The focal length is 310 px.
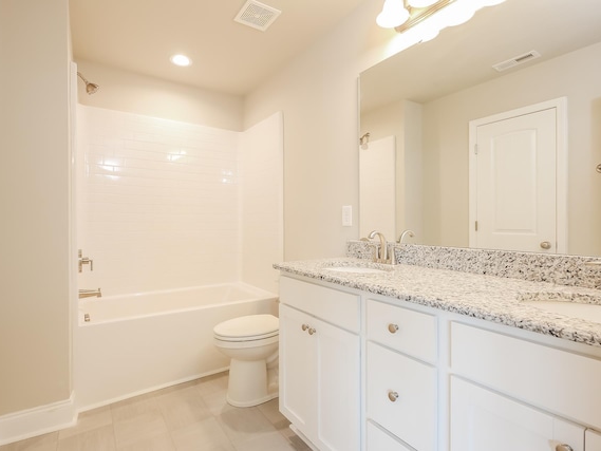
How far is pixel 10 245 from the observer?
1553 mm

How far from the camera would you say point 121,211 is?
8.70 feet

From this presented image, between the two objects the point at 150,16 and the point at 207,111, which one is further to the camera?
the point at 207,111

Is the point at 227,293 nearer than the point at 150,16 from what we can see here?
No

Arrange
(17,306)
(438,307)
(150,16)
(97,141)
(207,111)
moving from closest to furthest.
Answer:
(438,307) < (17,306) < (150,16) < (97,141) < (207,111)

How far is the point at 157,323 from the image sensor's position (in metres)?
2.12

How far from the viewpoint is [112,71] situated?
259 centimetres

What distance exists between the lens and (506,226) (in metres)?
1.30

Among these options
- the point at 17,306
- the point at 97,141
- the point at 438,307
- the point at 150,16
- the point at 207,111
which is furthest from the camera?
the point at 207,111

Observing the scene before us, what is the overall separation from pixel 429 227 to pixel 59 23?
7.33 ft

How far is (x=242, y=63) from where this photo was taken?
2549 millimetres

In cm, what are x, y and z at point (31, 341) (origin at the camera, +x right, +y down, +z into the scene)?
(-142, 61, 161)

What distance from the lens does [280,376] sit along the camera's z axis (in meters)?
1.63

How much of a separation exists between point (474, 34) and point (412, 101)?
0.37 metres

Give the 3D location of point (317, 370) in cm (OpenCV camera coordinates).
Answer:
(7, 63, 137)

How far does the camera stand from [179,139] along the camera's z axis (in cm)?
292

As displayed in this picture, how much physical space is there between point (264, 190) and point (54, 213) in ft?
5.19

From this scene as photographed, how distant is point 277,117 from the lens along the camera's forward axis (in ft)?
8.65

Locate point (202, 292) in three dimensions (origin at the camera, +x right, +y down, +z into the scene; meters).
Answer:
(-0.95, 0.64, 3.00)

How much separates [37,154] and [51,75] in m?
0.43

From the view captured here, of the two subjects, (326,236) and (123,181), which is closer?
(326,236)

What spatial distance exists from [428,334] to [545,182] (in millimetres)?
757

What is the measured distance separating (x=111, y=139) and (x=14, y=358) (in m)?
1.75
